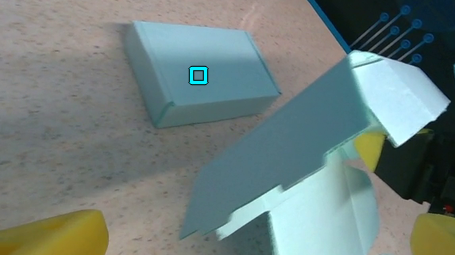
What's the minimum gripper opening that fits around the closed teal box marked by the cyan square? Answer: approx. 15.4 centimeters
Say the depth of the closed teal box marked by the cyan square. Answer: approx. 31.4 centimeters
